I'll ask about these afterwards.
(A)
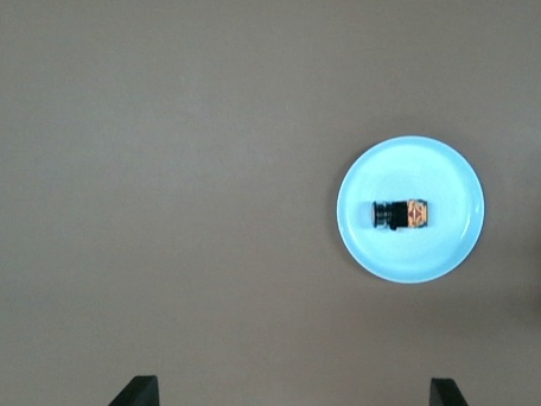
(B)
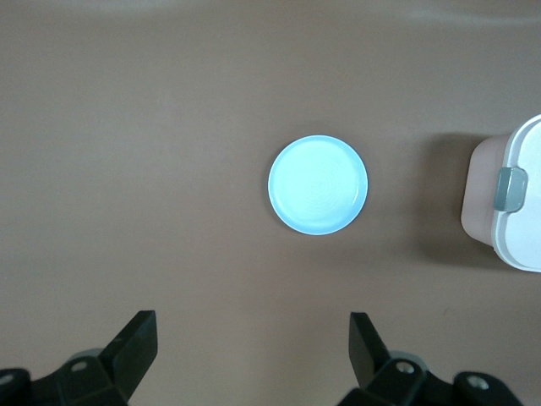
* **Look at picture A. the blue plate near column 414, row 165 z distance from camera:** 0.59 m
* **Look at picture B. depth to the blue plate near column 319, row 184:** 0.62 m
